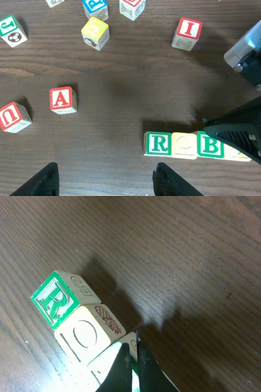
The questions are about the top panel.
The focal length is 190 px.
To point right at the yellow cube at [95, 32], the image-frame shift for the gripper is up.
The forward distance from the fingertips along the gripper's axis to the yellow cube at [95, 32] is 22.1cm.
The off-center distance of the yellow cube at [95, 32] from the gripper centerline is 1.3cm to the left.
